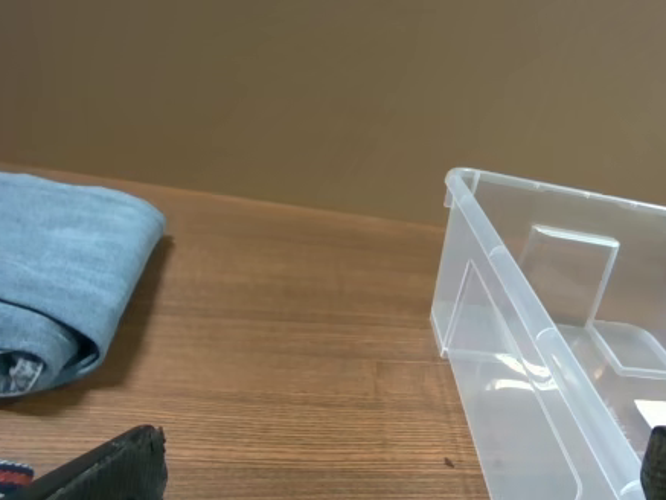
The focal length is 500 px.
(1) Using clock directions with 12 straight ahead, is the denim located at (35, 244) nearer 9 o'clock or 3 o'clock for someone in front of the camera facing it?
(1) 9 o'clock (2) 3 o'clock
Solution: 2
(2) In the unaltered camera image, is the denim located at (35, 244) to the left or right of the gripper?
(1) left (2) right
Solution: 1
